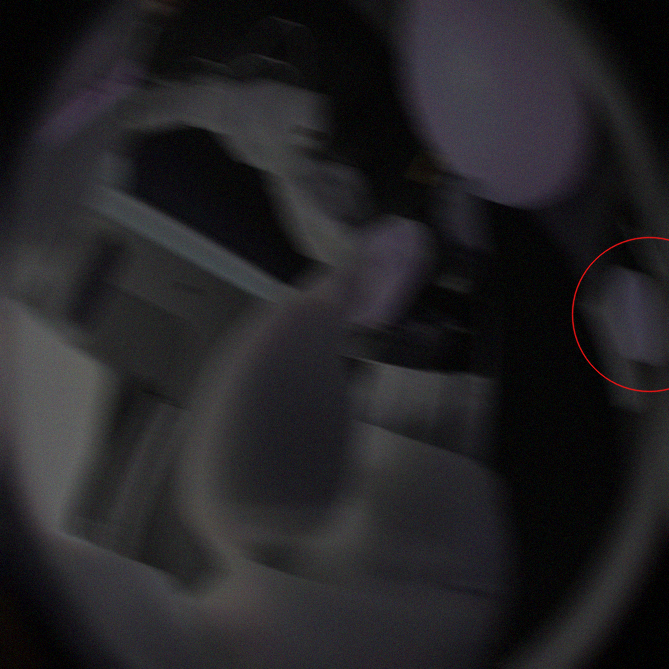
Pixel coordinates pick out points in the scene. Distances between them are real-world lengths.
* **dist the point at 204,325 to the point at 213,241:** 58.0 centimeters
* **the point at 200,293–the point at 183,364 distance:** 44.0 centimeters
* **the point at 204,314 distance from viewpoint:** 118.7 centimeters
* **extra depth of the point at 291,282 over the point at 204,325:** 49.7 centimeters
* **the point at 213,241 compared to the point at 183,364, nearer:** the point at 183,364
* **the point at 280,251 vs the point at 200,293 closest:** the point at 200,293
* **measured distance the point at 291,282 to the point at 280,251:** 28.5 centimeters
